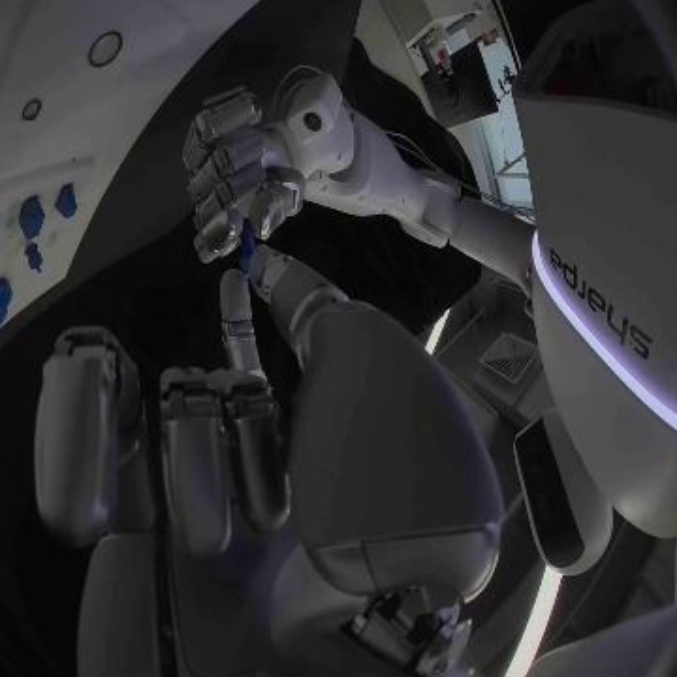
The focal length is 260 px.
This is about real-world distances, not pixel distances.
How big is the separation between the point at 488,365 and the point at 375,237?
1.99 metres

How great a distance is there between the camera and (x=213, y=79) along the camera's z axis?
0.20m

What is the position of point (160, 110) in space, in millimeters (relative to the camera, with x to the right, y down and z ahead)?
(-166, -186, 169)

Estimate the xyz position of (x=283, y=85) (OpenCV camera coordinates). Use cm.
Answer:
(-7.8, -33.9, 33.5)

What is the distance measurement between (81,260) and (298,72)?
0.42 metres

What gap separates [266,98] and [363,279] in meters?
0.97

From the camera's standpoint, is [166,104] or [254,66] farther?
[254,66]

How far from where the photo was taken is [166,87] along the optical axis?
148mm

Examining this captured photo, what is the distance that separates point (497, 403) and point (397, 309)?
1.64 metres

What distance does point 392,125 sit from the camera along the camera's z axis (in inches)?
44.20

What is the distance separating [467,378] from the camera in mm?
2489

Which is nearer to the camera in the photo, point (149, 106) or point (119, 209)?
point (149, 106)

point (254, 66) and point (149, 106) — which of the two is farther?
point (254, 66)

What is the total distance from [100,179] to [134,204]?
0.13 metres

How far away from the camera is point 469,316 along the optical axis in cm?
326.3

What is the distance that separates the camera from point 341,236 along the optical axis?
1.20 m

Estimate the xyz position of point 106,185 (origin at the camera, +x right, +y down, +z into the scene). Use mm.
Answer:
(-255, -144, 185)

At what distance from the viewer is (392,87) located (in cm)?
108.7

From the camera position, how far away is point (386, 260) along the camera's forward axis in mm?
1320

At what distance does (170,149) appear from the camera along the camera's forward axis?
252 mm

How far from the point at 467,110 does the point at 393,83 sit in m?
0.50
